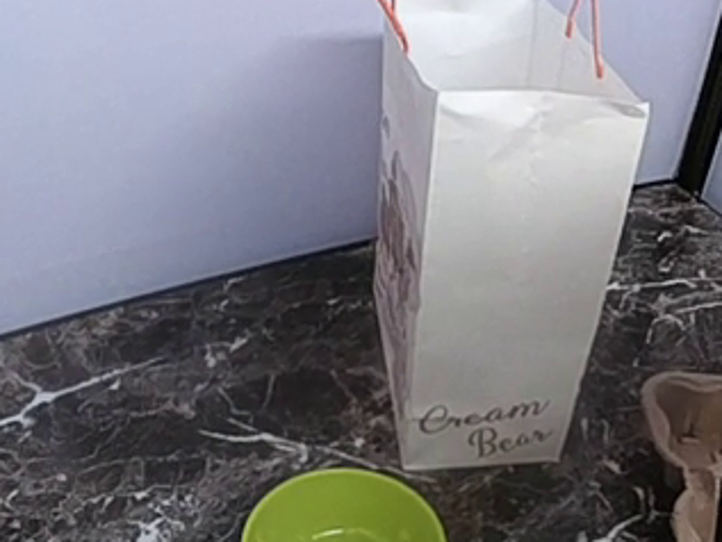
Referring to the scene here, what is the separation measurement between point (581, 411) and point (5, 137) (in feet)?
1.616

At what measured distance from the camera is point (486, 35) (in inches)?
21.63

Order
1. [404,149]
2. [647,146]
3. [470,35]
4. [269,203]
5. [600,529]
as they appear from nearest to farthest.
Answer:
[404,149] → [600,529] → [470,35] → [269,203] → [647,146]

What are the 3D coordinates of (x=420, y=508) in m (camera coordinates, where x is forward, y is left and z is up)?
(0.432, -0.033, -0.136)

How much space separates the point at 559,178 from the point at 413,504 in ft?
0.659

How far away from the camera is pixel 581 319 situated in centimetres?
45.1

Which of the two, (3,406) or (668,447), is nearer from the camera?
(668,447)

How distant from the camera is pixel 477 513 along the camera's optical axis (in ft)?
1.607

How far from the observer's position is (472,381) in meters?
0.473

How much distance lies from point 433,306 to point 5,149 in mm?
364

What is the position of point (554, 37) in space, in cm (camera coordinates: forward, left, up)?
(50.5, -12.8, 16.1)

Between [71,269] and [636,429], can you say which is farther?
[71,269]

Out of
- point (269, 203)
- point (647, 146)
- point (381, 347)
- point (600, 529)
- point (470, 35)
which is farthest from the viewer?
point (647, 146)

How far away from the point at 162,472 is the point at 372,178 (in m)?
0.358

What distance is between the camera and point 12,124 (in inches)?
22.02

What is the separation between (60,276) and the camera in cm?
64.3

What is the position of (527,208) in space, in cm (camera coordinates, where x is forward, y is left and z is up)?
(40.5, -8.7, 3.4)

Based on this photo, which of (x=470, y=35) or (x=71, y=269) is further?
(x=71, y=269)

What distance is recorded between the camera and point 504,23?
1.797ft

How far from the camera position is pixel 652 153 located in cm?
91.8

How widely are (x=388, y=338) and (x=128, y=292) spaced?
0.252 metres

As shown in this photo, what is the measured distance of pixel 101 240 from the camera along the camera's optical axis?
25.47 inches

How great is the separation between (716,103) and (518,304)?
0.616 metres
